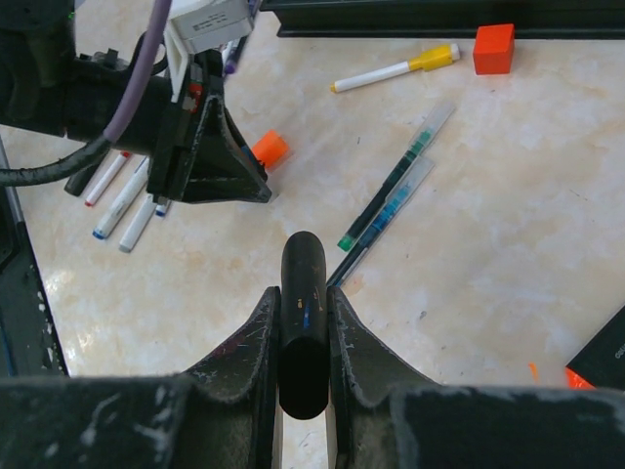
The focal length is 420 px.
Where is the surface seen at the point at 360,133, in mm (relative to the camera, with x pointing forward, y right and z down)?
(363, 42, -87)

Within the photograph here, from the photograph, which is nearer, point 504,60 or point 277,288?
point 277,288

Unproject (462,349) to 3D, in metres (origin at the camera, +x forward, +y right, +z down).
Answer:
(0.273, 0.098, 0.075)

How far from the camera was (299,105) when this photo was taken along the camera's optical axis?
40.4cm

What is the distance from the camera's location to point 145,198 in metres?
0.455

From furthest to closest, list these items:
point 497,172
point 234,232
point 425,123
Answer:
point 234,232, point 425,123, point 497,172

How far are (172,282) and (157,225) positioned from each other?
70 mm

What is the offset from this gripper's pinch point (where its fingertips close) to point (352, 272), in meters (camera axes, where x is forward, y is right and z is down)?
(0.175, 0.032, 0.007)

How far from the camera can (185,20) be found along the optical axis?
0.236m

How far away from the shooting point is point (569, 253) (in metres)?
0.263

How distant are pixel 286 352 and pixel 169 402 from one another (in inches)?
2.91

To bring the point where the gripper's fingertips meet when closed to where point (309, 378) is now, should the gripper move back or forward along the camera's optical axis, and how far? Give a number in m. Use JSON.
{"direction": "back", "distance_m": 0.041}

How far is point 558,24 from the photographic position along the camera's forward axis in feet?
1.007

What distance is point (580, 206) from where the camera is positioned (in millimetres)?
270

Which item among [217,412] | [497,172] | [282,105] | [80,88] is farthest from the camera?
[282,105]

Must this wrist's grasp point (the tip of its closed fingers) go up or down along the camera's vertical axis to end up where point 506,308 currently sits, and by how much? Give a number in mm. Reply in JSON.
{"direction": "down", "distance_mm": 26}

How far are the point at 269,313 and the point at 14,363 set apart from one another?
477 millimetres

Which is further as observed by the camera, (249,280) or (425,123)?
(249,280)

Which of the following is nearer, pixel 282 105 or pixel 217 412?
pixel 217 412

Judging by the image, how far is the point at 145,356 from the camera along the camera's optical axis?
1.265 feet

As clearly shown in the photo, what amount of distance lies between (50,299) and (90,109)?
298 millimetres

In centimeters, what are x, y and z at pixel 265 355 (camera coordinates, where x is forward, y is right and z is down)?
(8.7, -1.0, 2.5)

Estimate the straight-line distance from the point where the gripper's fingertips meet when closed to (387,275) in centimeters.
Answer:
17.2

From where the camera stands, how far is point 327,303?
125 millimetres

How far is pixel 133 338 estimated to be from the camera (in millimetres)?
399

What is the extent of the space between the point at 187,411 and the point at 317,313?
0.082m
